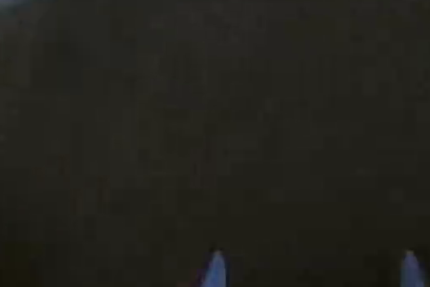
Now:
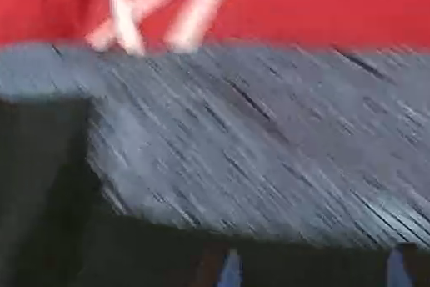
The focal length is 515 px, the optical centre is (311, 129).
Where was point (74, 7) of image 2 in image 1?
out of view
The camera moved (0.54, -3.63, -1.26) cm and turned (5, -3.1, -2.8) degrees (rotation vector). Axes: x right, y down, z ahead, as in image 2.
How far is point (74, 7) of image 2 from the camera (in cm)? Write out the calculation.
In image 1: out of view, so can't triangulate
Estimated depth ~ 33.2 cm
